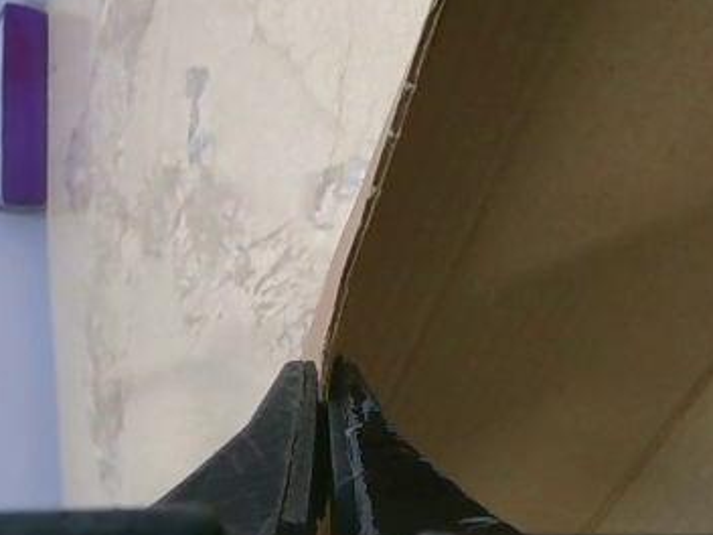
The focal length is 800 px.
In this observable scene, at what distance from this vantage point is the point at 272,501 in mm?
82

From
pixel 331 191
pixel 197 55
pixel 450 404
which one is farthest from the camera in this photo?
pixel 197 55

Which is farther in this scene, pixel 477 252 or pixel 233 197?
pixel 233 197

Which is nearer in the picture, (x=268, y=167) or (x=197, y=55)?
(x=268, y=167)

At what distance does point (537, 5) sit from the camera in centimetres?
13.4

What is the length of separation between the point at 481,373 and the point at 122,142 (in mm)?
439

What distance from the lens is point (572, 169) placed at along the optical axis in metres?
0.15

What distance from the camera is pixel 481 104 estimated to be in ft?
0.46

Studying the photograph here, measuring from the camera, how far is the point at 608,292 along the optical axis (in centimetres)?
17.2

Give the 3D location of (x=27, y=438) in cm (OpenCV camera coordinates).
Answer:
(-29.7, 15.5, 70.4)

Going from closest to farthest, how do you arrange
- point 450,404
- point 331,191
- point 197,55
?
point 450,404 → point 331,191 → point 197,55

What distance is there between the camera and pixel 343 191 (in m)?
0.32

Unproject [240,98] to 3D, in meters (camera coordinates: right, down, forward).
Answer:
(-0.059, -0.085, 0.400)

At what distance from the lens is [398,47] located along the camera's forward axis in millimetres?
293

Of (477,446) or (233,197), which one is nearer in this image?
(477,446)

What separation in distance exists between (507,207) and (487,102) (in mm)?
23

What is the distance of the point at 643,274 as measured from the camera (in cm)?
17.1

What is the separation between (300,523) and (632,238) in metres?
0.11

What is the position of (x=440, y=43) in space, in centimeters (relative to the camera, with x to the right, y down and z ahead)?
(1.3, -3.6, 12.9)

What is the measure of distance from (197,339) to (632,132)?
323mm

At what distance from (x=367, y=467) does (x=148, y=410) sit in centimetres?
43.5

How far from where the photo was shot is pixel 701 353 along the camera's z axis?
0.18 meters

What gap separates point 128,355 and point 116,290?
2.02 inches
